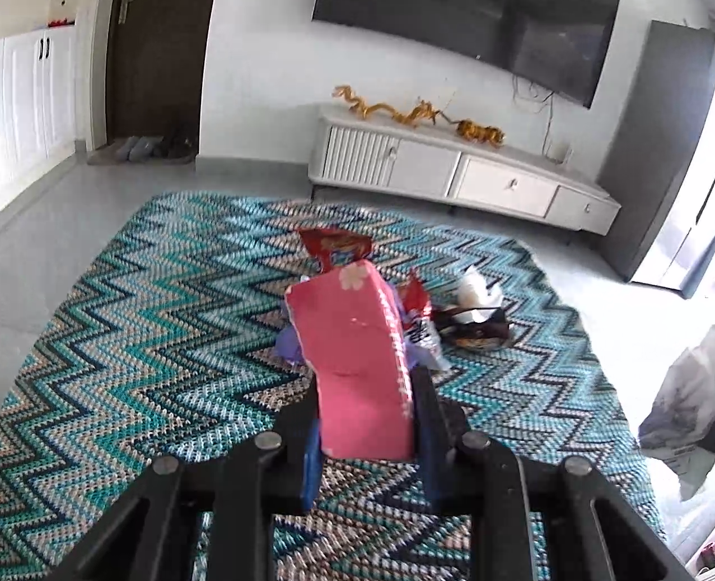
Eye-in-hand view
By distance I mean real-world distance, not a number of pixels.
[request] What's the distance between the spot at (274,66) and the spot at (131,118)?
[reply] The distance separating the spot at (274,66) and the spot at (131,118) is roughly 1.30 m.
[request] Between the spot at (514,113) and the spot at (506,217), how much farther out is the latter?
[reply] In this image, the spot at (506,217) is behind the spot at (514,113) by roughly 0.32 m.
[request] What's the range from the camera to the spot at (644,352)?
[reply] From the lens, the spot at (644,352) is about 1.16 m away.
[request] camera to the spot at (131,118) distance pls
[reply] As far as I can tell, the spot at (131,118) is 1.79 m from the camera.
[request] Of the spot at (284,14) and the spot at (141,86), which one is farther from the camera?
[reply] Between the spot at (141,86) and the spot at (284,14), the object deeper in the scene is the spot at (141,86).
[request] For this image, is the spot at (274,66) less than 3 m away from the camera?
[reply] yes
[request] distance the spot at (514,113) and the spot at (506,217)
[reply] The estimated distance from the spot at (506,217) to the spot at (514,113) is 0.62 m.
